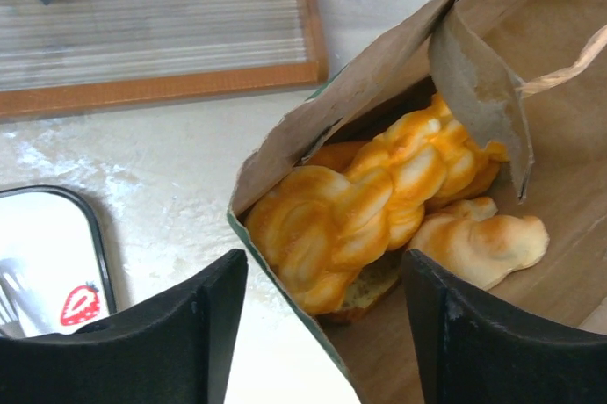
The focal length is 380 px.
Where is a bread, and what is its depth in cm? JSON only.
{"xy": [483, 245], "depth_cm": 19.8}
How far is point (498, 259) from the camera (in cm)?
19.5
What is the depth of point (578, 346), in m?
0.046
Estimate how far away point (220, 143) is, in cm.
36.2
